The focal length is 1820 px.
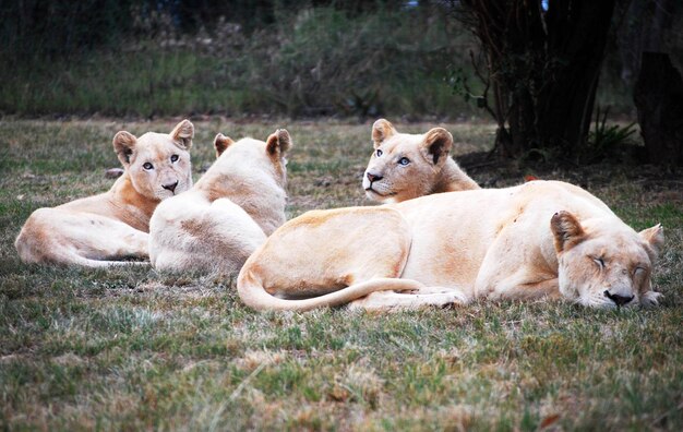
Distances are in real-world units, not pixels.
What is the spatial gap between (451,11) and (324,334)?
45.2 feet

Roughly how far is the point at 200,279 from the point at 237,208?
108cm

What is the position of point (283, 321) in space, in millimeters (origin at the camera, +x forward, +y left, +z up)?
(9625, 308, -556)

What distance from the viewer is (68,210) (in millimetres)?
14844

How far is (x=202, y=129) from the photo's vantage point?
30125 mm

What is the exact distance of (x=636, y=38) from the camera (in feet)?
117

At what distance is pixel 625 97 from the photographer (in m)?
36.3

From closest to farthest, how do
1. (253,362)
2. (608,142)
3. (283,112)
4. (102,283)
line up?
(253,362), (102,283), (608,142), (283,112)

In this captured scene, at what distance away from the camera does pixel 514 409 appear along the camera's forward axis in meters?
6.71

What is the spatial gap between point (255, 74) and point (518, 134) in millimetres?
14070

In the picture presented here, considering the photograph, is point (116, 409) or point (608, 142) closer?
point (116, 409)

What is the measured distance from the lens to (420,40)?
121 feet

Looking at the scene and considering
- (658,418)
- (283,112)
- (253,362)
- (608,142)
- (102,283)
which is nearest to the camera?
(658,418)

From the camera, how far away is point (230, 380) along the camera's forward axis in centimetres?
754

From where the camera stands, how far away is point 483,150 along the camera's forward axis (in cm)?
2631

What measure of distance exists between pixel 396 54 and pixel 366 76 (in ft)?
3.75

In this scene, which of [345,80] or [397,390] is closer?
[397,390]

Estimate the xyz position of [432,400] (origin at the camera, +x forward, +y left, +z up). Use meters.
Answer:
(6.93, -0.35, -0.70)

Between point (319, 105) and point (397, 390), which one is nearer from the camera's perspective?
point (397, 390)

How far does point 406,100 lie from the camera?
34.9 m

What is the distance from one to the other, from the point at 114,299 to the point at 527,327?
2969 mm

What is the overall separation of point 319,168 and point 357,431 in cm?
1716

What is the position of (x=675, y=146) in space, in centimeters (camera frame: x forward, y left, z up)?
(2080, -381, 79)
